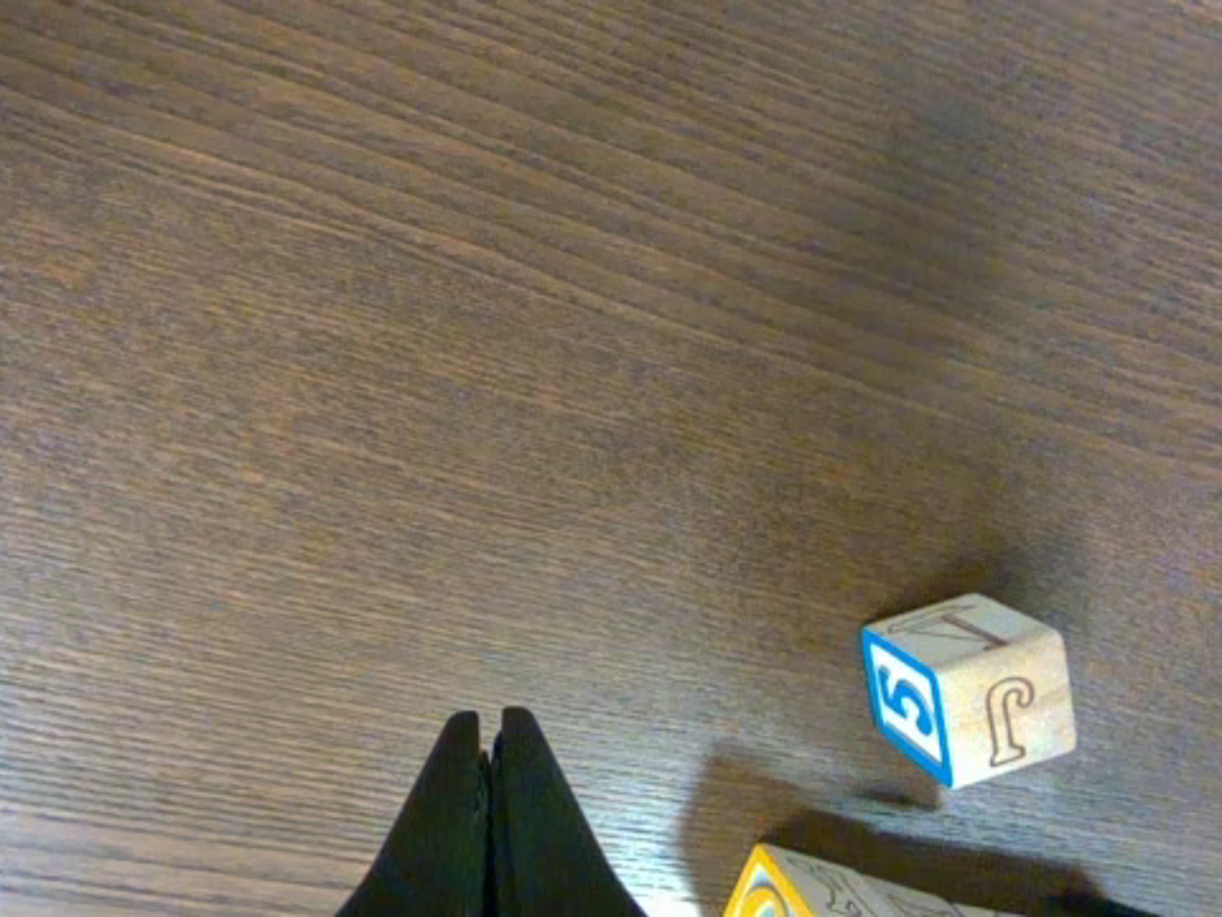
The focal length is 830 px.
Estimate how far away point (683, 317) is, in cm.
18.9
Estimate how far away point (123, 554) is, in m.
0.181
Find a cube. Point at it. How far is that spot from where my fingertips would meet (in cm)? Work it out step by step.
Where the fingertips would meet: pixel (491, 752), depth ≈ 9.5 cm
Cube: pixel (963, 658), depth ≈ 17.9 cm
Ahead = object depth - fingertip depth = 17.9 - 9.5 = 8.4 cm
Right of the fingertips ≈ 10.2 cm
Down from the fingertips ≈ 0.9 cm
Total distance = √(ahead² + right² + down²) = √(8.4² + 10.2² + 0.9²) = 13.2 cm
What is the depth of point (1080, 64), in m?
0.192
